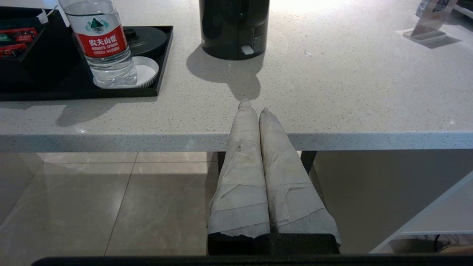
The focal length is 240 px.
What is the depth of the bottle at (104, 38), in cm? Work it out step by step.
Real size ≈ 5.9 cm
Edges: (81, 49), (123, 30)
Size in pixels = √((123 - 81)² + (49 - 30)²) = 46 px
Distance = focal length × real size / size in pixels = 240 × 5.9 / 46 = 30.8 cm
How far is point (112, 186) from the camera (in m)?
1.221
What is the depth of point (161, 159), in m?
1.344
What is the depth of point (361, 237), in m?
0.815
